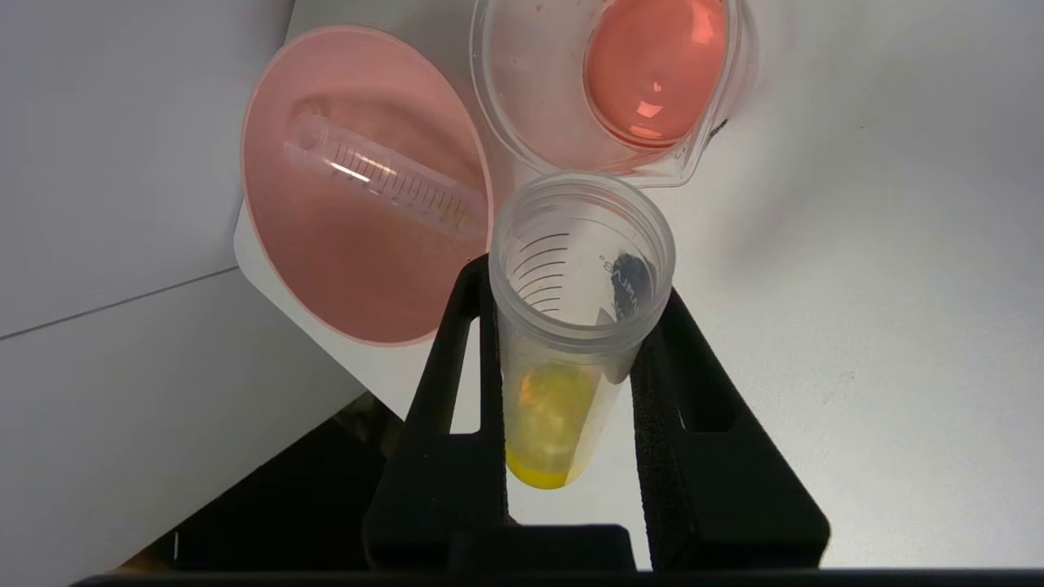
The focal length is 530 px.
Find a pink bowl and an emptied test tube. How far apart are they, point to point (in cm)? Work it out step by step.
Pink bowl: pixel (368, 266), depth ~ 31.1 cm
Emptied test tube: pixel (328, 149), depth ~ 28.8 cm
Difference across the image ~ 6.5 cm
Depth difference = 31.1 - 28.8 = 2.3 cm
Straight-line distance = sqrt(difference across the image**2 + depth difference**2) = sqrt(6.5**2 + 2.3**2) = 6.9 cm
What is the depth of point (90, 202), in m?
0.30
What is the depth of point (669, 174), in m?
0.17
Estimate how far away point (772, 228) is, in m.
0.25
